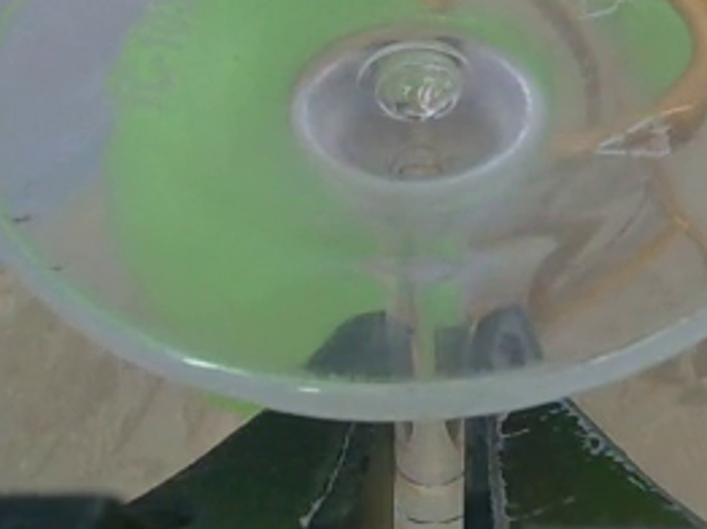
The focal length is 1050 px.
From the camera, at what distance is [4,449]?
462mm

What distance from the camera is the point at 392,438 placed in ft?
0.323

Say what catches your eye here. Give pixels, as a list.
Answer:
- clear wine glass (408, 112)

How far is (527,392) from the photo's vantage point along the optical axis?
85 mm

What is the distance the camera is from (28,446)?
0.461m

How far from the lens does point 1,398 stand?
47.4 centimetres

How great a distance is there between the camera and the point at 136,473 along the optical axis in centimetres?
44.9
